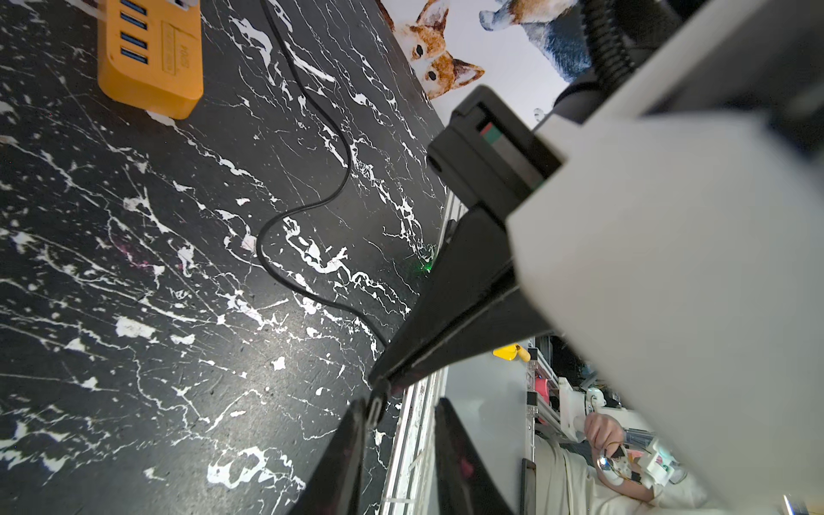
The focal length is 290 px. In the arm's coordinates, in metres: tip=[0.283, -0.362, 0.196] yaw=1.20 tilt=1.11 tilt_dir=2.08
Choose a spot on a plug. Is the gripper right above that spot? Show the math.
Plug: pixel (378, 407)
Spot straight below the gripper: (197, 377)
Offset right in the picture ≈ 0.007 m
Offset up in the picture ≈ -0.001 m
Picture right, in the arm's axes = (cos(yaw), sin(yaw)) = (cos(1.20), sin(1.20)) = (0.362, 0.932)
Picture up, in the arm's axes = (-sin(yaw), cos(yaw)) = (-0.932, 0.362)
Move = offset right × picture right + offset up × picture up = 0.007 × (0.362, 0.932) + (-0.001) × (-0.932, 0.362) = (0.003, 0.006) m
New position = tip + move = (0.283, -0.362) + (0.003, 0.006) = (0.286, -0.356) m
Distance to move = √(0.003² + 0.006²) = 0.007 m
Lined up (within 0.02 m)? 0.007 < 0.02, so yes
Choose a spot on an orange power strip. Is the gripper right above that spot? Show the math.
Orange power strip: pixel (151, 53)
Spot straight below the gripper: (197, 377)
Offset right in the picture ≈ -0.070 m
Offset up in the picture ≈ 0.188 m
Picture right, in the arm's axes = (cos(yaw), sin(yaw)) = (cos(1.20), sin(1.20)) = (0.362, 0.932)
Picture up, in the arm's axes = (-sin(yaw), cos(yaw)) = (-0.932, 0.362)
Move = offset right × picture right + offset up × picture up = -0.070 × (0.362, 0.932) + 0.188 × (-0.932, 0.362) = (-0.201, 0.003) m
New position = tip + move = (0.283, -0.362) + (-0.201, 0.003) = (0.082, -0.359) m
Distance to move = √((-0.201)² + 0.003²) = 0.201 m
Lined up (within 0.02 m)? 0.201 ≥ 0.02, so no
